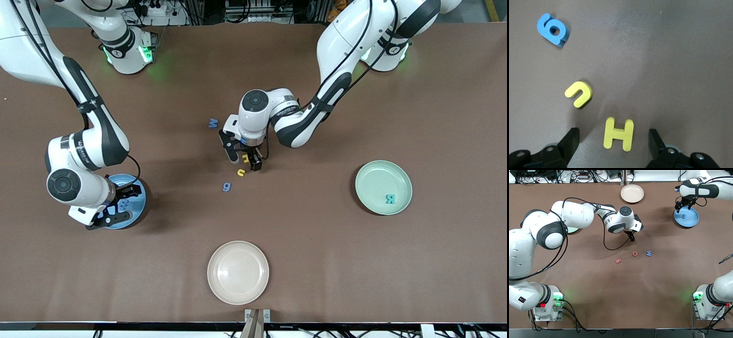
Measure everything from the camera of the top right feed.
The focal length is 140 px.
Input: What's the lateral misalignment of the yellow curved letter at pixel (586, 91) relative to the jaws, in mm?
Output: left 27
